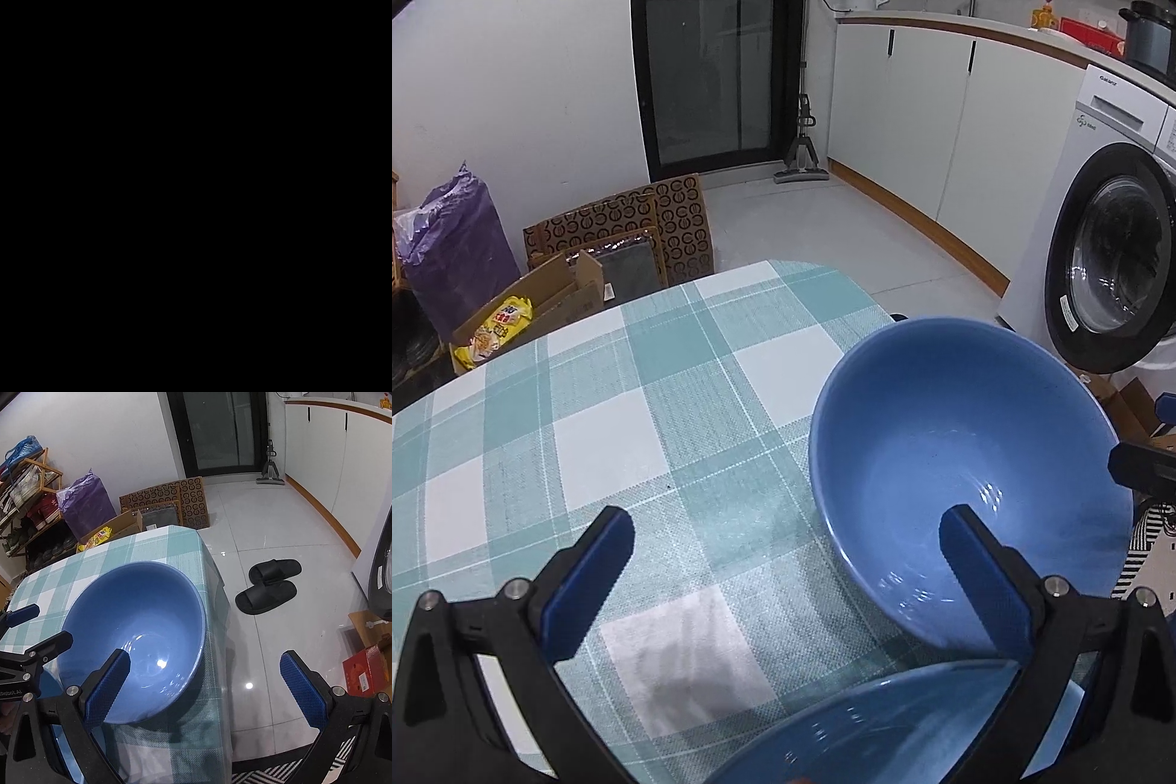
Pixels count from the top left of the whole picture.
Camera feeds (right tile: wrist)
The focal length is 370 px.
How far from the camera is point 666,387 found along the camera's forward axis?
0.858 ft

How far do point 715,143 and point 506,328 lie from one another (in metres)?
1.34

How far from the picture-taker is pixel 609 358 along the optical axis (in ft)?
0.91

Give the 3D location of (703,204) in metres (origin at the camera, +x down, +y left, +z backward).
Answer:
(-0.507, 0.219, -0.900)

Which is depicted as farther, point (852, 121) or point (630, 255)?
point (852, 121)

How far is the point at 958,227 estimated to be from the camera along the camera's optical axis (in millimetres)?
1109

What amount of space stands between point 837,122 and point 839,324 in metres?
1.66

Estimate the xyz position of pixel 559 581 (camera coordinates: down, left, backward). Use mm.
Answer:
(43, 51, -65)

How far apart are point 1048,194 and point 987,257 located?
0.40 metres

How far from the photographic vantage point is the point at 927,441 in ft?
0.71

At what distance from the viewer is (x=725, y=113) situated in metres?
1.29

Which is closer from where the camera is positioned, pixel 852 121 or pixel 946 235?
pixel 946 235

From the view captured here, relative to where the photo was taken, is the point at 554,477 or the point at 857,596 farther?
the point at 554,477

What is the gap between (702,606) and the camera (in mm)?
173

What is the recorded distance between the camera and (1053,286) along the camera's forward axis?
0.68 meters

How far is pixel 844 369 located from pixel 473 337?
74.3cm

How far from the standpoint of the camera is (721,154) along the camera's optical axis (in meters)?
1.43
